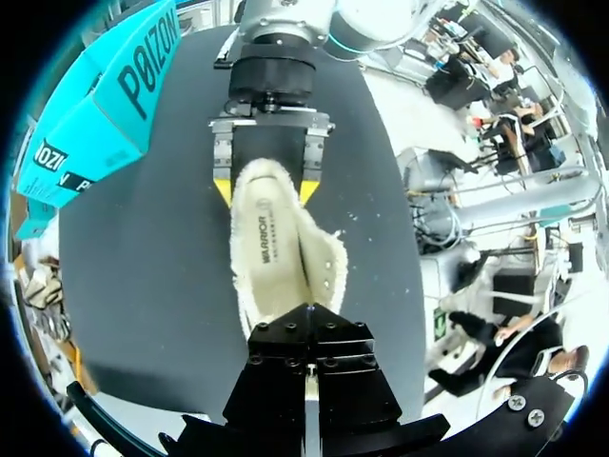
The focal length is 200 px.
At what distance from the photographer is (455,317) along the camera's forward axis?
3.490ft

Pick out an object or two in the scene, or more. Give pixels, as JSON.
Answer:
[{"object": "teal shoebox", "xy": [96, 106]}]

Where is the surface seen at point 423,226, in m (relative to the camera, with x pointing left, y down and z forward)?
(-0.630, -0.045, 0.994)

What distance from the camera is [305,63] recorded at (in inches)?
4.54

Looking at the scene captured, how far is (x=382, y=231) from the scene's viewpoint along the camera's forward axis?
28.3cm

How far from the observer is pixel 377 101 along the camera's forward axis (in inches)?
49.78

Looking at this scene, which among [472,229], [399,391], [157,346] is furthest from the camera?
[472,229]

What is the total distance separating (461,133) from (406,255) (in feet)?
7.576

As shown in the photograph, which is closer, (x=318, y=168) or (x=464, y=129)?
(x=318, y=168)

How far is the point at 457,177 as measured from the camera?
87.3cm

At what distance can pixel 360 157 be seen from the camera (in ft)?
0.943

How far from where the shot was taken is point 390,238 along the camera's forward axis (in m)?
0.286

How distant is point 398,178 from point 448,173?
35.52 inches

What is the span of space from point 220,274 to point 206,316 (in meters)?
0.058

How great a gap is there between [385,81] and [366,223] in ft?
5.995

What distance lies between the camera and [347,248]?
0.870ft

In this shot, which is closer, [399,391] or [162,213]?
[162,213]

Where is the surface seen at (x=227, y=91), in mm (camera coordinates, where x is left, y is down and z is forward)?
(133, -228, 243)
